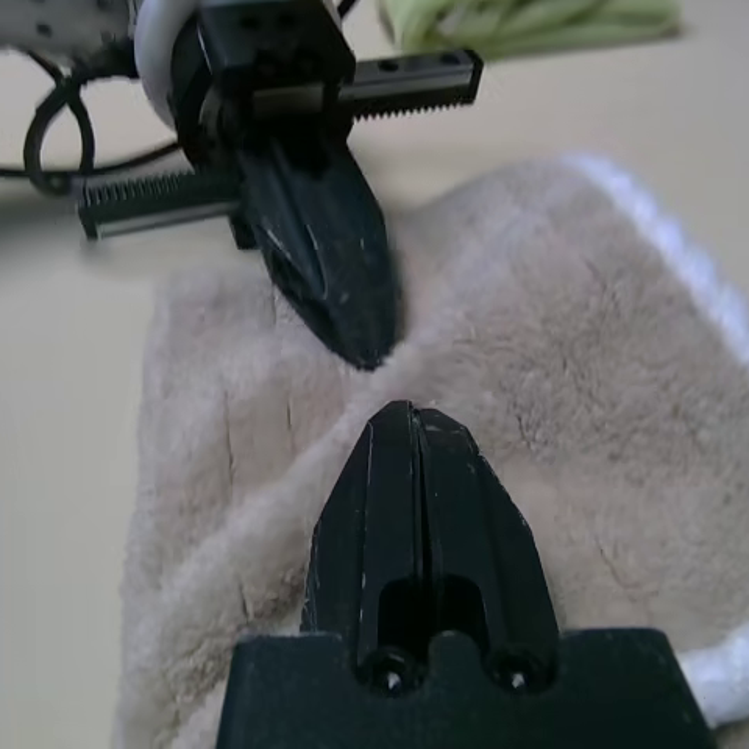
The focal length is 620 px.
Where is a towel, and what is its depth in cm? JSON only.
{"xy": [490, 27], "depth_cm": 35.7}
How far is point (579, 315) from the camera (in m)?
0.152
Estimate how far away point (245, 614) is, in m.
0.104
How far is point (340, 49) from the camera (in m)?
0.170
